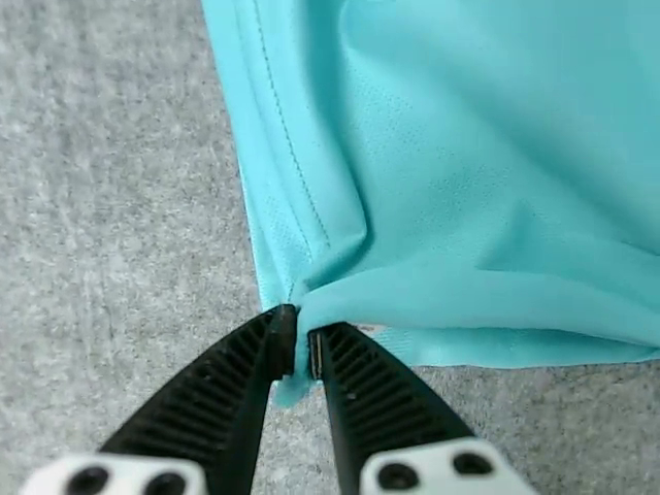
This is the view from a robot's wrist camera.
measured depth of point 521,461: 17 centimeters
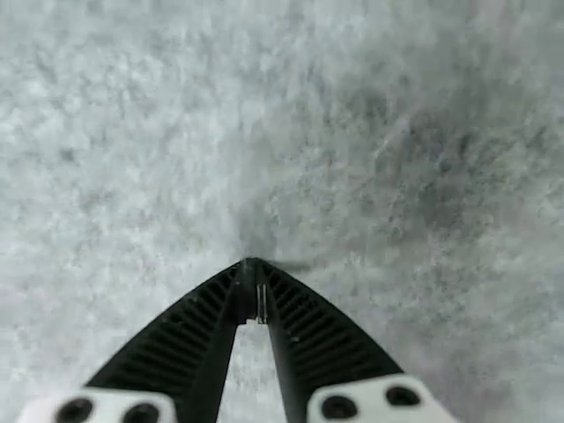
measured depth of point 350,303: 14 centimeters
